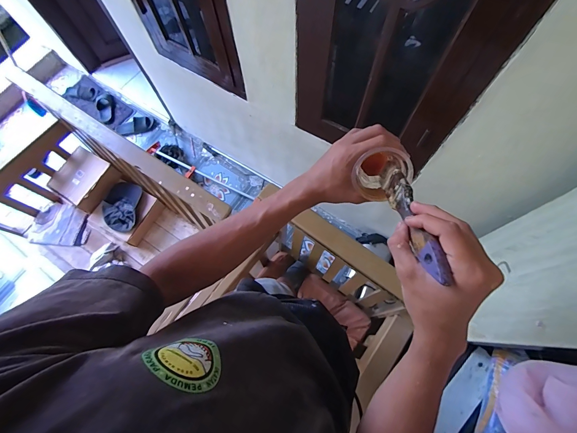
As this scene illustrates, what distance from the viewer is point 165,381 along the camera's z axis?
21.2 centimetres

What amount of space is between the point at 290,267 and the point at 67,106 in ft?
3.777

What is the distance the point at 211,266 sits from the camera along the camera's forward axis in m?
0.397

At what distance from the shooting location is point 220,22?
1001 mm

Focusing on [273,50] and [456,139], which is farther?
[273,50]

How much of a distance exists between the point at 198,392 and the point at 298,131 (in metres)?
1.196

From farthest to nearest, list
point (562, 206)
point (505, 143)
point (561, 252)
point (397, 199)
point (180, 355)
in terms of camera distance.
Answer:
point (505, 143) → point (562, 206) → point (561, 252) → point (397, 199) → point (180, 355)

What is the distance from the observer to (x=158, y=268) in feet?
1.190

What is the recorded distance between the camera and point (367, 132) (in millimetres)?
370

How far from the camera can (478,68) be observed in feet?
2.093

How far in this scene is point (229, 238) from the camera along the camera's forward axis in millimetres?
397

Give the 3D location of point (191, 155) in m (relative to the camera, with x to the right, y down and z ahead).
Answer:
(-0.686, -0.427, 2.097)

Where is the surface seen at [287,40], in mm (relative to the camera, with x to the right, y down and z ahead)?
(-4, -527, 891)

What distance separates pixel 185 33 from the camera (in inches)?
46.01

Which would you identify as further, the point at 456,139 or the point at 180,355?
the point at 456,139

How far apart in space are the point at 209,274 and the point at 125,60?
2.601 m

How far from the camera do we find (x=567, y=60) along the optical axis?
1.854 ft

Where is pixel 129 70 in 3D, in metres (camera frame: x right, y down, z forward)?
(-1.233, -1.131, 2.306)

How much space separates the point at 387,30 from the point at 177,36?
1.018 meters

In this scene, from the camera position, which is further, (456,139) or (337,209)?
(337,209)

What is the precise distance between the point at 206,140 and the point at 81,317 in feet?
6.532

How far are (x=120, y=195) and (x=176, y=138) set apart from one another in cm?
75.6

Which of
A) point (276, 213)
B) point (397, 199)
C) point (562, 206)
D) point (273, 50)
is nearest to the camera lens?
point (397, 199)
